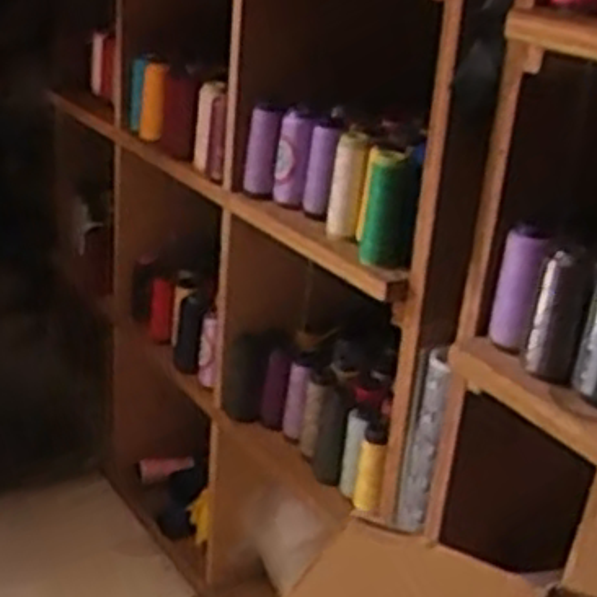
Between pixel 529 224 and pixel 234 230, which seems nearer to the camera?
pixel 529 224

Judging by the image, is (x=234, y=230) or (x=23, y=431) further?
(x=23, y=431)

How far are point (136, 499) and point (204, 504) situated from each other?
202mm

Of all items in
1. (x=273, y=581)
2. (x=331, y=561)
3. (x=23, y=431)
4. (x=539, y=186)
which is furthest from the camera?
(x=23, y=431)

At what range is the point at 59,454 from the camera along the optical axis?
5.753 ft

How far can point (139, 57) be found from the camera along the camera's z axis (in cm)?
138.4

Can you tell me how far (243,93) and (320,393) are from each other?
37.1 cm

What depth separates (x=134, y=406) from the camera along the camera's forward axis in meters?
1.697

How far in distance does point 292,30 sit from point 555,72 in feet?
1.306

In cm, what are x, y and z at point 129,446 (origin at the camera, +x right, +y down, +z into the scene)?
(-29.0, 25.4, 169.6)

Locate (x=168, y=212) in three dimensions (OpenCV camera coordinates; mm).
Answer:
(-185, -122, 1410)

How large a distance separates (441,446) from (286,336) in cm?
32.2

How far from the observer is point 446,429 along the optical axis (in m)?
0.984

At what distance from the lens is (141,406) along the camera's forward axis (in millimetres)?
1698

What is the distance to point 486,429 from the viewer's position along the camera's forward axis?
3.008 ft

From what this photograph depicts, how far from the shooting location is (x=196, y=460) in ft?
5.367

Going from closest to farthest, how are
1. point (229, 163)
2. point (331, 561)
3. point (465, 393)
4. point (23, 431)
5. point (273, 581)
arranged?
point (331, 561) → point (465, 393) → point (229, 163) → point (273, 581) → point (23, 431)

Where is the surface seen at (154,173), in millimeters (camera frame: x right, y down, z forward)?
(-207, -178, 1414)

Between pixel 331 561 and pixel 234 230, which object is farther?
pixel 234 230

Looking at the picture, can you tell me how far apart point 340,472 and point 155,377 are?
1.973 ft

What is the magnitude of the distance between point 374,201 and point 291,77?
0.201m

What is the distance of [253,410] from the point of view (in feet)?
4.264

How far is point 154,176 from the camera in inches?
55.69
